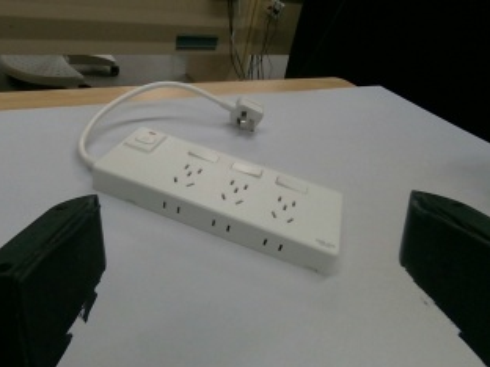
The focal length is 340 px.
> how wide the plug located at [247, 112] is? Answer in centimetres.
3.5 centimeters
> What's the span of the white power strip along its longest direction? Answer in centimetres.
21.0 centimeters
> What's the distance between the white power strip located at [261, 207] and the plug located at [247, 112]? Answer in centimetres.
17.3 centimeters
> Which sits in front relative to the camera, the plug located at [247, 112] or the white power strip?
the white power strip
